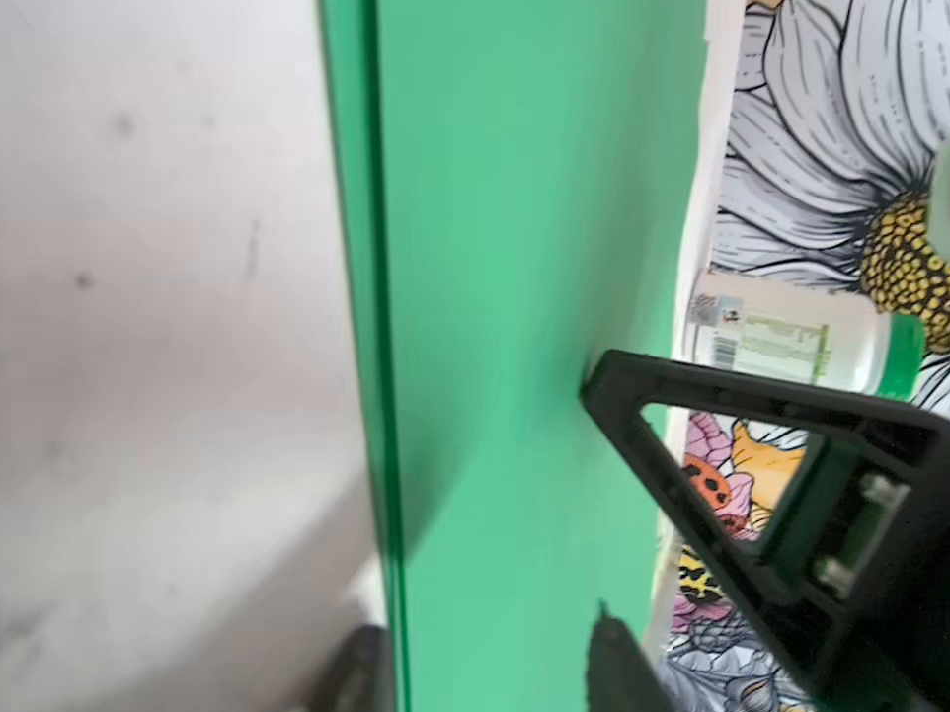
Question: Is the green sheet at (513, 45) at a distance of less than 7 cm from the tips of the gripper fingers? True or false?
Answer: False.

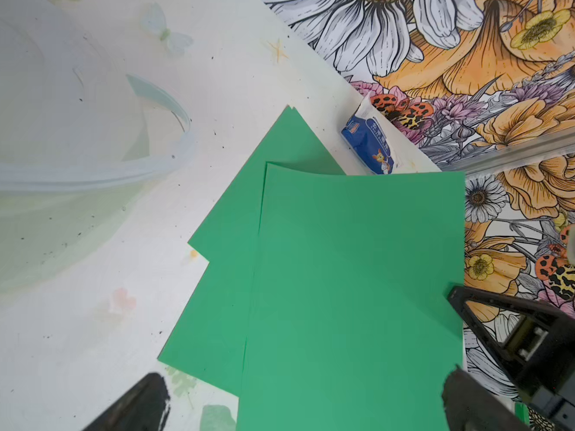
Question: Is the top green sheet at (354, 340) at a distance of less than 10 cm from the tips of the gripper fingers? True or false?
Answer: False.

